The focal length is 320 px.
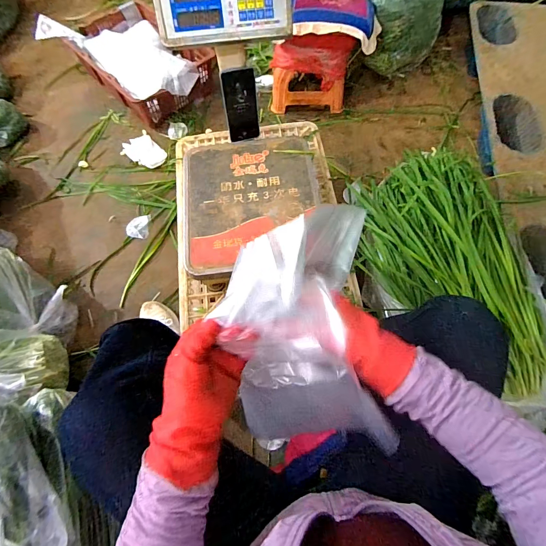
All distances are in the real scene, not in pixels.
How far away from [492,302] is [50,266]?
1062 millimetres

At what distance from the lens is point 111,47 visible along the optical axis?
106.8 centimetres

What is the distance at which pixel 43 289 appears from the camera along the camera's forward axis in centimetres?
81.4

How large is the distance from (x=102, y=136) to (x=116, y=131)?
0.051 metres

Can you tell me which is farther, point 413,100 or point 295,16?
point 413,100

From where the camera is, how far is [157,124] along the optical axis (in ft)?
3.593

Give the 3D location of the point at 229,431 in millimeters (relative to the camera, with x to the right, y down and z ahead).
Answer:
(-100, 363, 731)

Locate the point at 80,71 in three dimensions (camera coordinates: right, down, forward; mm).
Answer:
(-727, -762, 1204)

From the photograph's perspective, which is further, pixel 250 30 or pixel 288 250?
pixel 250 30

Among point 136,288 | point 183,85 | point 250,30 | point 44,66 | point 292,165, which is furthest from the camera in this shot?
point 44,66

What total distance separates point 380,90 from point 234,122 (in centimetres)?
65.8

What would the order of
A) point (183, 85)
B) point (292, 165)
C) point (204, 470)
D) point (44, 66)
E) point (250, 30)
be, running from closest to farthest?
point (204, 470) < point (250, 30) < point (292, 165) < point (183, 85) < point (44, 66)

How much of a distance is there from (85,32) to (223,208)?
3.194ft

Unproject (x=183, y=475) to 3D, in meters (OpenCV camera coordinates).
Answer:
(-0.084, 0.192, 0.301)

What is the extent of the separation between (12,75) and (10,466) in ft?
4.670

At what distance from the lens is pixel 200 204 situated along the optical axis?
68.0 centimetres

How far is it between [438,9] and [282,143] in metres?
0.724

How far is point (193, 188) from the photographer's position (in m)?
0.700

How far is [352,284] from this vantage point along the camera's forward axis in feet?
2.265

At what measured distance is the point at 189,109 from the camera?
43.98 inches

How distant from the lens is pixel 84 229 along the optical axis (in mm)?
959

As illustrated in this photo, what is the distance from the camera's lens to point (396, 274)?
0.645 m
